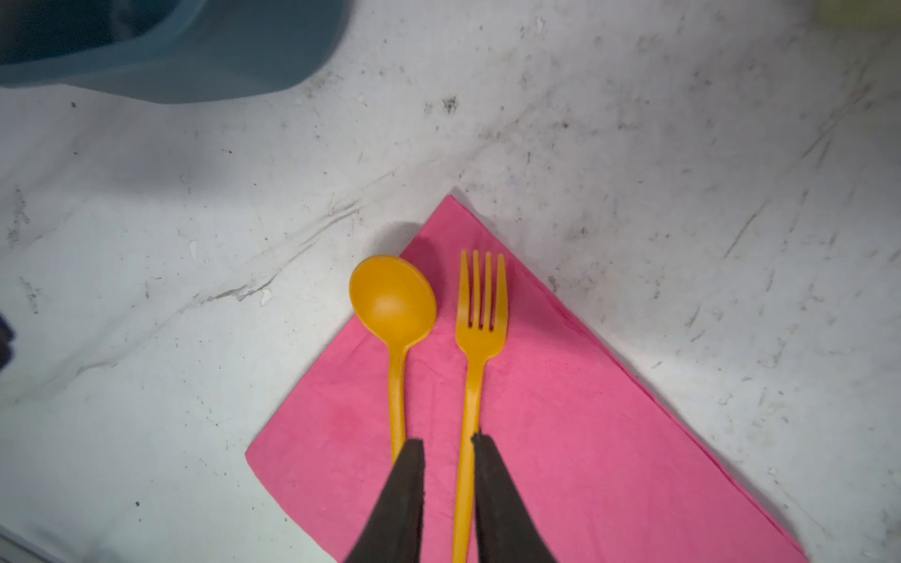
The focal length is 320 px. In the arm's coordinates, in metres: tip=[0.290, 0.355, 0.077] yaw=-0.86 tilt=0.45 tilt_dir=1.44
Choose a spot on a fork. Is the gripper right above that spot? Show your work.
Fork: at (481, 312)
Going straight down, the gripper lands at: (475, 377)
Offset right in the image ≈ 0.002 m
Offset up in the image ≈ 0.027 m
Image right, in the arm's axes = (cos(yaw), sin(yaw)) = (cos(-0.86), sin(-0.86)) = (0.652, -0.758)
Image up, in the arm's axes = (-sin(yaw), cos(yaw)) = (0.758, 0.652)
Move = offset right × image right + offset up × image up = 0.002 × (0.652, -0.758) + 0.027 × (0.758, 0.652) = (0.022, 0.016) m
Target = tip + move = (0.290, 0.355) + (0.022, 0.016) = (0.312, 0.371) m
Distance to move = √(0.022² + 0.016²) = 0.027 m
Lined up (within 0.02 m)? 0.027 ≥ 0.02, so no
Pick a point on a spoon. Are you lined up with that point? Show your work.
Spoon: at (393, 304)
Going straight down, the gripper lands at: (475, 377)
Offset right in the image ≈ -0.036 m
Offset up in the image ≈ 0.030 m
Image right, in the arm's axes = (cos(yaw), sin(yaw)) = (cos(-0.86), sin(-0.86)) = (0.652, -0.758)
Image up, in the arm's axes = (-sin(yaw), cos(yaw)) = (0.758, 0.652)
Move = offset right × image right + offset up × image up = -0.036 × (0.652, -0.758) + 0.030 × (0.758, 0.652) = (-0.001, 0.047) m
Target = tip + move = (0.290, 0.355) + (-0.001, 0.047) = (0.289, 0.402) m
Distance to move = √((-0.001)² + 0.047²) = 0.047 m
Lined up (within 0.02 m)? 0.047 ≥ 0.02, so no
